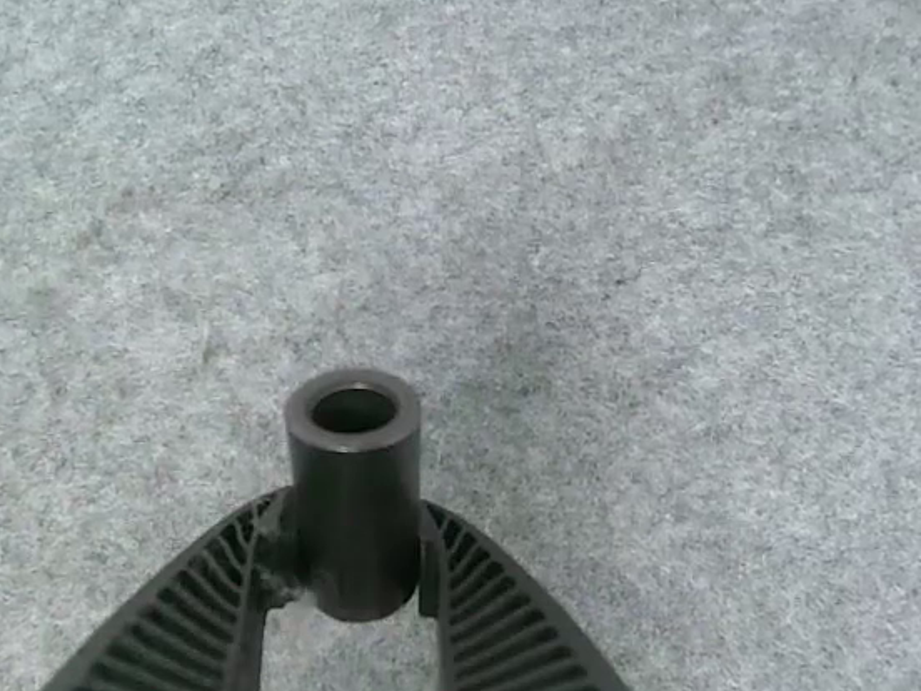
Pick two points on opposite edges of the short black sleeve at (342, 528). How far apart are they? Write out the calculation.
True span ≈ 4.2 cm
Edges: (342, 369), (342, 620)
Span in pixels = 620 - 369 = 251 px
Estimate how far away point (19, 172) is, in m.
0.294
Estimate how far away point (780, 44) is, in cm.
31.5
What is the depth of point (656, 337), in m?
0.264
